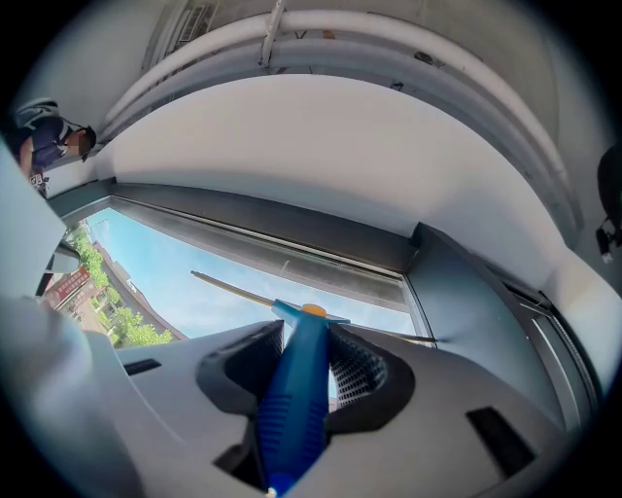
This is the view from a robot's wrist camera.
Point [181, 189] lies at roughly 0.368 m from the camera.
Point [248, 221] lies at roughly 0.330 m from the camera.
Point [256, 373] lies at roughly 0.065 m from the camera.
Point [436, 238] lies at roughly 0.215 m from the camera.
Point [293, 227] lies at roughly 0.319 m from the camera.
